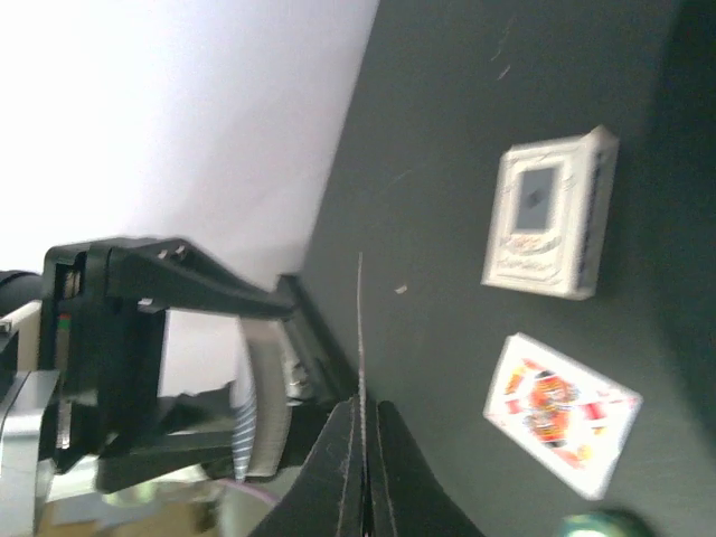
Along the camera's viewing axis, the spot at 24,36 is 0.481 m out.
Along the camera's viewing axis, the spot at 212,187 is 0.629 m out.
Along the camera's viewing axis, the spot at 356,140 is 0.540 m out.
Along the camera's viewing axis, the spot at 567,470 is 0.246 m out.
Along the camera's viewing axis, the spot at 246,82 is 0.584 m out.
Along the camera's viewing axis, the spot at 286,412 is 0.177 m out.
